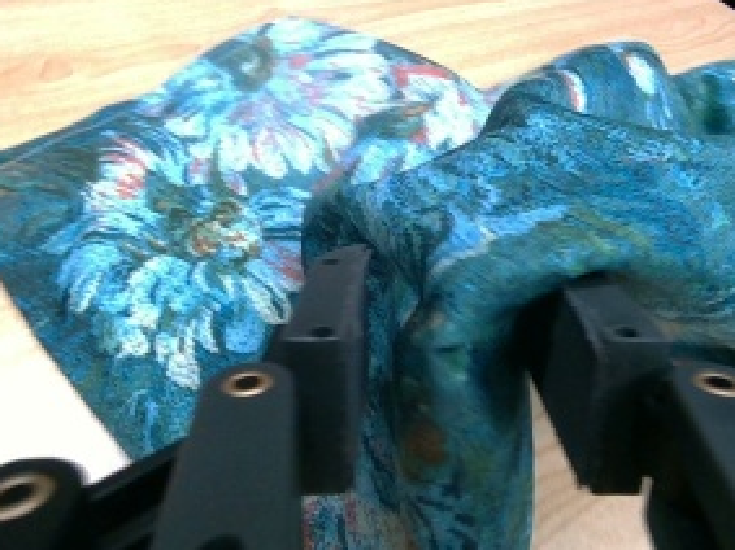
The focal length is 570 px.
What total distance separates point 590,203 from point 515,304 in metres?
0.022

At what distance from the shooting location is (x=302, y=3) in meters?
0.285

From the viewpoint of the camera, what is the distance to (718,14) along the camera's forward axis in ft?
1.213

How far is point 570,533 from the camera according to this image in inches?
5.86

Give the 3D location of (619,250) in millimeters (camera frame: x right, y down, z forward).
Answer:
(40, -4, 87)

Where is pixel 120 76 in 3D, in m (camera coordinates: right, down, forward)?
(-0.099, -0.080, 0.230)

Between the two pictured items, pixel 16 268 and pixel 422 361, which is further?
pixel 16 268

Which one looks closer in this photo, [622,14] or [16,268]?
[16,268]

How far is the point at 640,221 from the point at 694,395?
0.110ft

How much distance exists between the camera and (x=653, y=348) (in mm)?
70

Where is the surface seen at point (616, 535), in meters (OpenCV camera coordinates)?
(0.068, 0.071, 0.150)

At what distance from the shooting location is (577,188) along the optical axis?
9.1 cm

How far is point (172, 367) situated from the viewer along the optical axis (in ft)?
0.491

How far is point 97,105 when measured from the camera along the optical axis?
0.218m

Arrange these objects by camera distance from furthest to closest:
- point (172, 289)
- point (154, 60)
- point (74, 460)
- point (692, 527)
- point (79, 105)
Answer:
point (154, 60) > point (79, 105) > point (172, 289) > point (74, 460) > point (692, 527)

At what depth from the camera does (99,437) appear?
14.6cm

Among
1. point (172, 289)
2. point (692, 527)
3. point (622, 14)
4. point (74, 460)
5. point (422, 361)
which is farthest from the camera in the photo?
point (622, 14)

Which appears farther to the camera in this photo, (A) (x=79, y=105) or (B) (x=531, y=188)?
(A) (x=79, y=105)

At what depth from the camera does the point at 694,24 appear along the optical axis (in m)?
0.352

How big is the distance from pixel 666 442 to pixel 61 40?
0.865 feet

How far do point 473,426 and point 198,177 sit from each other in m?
0.142

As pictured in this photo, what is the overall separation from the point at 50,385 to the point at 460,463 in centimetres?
11.8

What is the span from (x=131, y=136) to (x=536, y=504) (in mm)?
177
